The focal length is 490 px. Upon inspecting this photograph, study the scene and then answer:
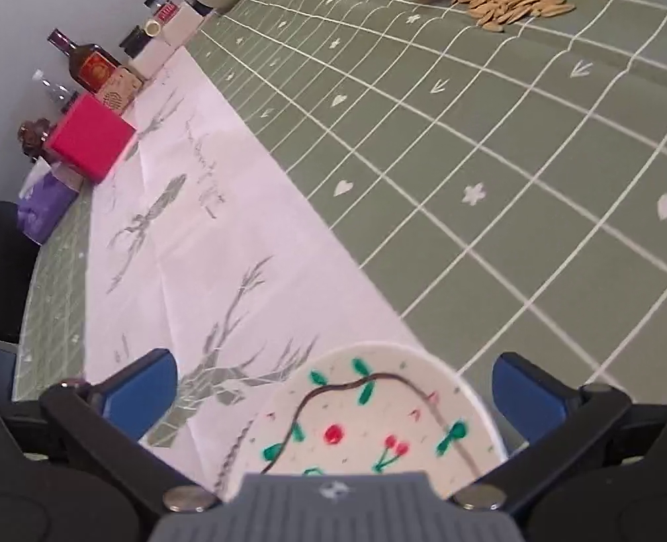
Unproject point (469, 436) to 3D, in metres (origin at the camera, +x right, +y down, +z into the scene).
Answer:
(0.045, 0.055, 0.154)

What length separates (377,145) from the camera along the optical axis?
13.19 inches

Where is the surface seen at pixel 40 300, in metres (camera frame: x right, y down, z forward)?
(-0.485, 0.056, 0.719)

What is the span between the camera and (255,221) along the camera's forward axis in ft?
1.271

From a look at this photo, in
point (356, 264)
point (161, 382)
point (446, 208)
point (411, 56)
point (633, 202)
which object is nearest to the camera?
point (161, 382)

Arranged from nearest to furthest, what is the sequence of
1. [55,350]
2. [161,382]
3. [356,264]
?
[161,382] < [356,264] < [55,350]

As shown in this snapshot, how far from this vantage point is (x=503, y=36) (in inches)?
11.82

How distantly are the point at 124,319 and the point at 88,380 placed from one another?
3.02 inches

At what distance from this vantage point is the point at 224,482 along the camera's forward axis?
26.9cm

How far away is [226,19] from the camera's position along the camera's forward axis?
81.8 cm

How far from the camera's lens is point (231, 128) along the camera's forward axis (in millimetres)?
517

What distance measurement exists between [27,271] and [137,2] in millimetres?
655

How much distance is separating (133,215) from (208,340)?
314 mm

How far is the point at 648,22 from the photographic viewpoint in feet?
0.735

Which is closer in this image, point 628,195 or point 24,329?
point 628,195

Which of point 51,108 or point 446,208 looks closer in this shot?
point 446,208

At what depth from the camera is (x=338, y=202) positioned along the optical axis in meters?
0.332

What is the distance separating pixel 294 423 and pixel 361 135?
0.709ft

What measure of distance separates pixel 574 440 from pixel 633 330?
0.125m

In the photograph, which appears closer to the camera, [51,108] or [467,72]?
[467,72]

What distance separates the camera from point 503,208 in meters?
0.241

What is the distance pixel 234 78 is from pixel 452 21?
0.347 meters

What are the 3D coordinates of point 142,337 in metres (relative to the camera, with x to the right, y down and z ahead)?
(-0.169, 0.061, 0.417)
